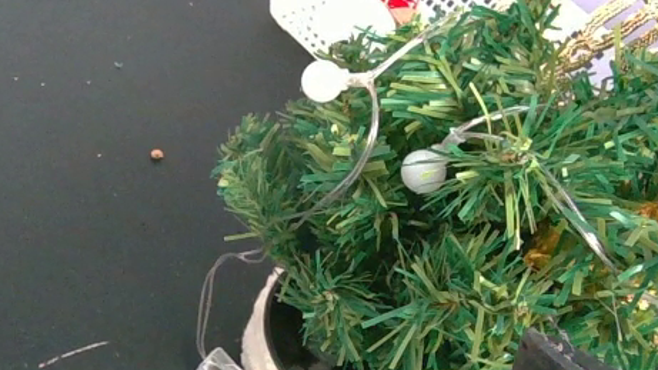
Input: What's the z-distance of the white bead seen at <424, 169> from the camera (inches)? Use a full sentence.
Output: The depth of the white bead seen at <424, 169> is 7.5 in.
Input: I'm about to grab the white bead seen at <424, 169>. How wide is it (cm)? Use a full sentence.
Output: The true width of the white bead seen at <424, 169> is 1.5 cm.
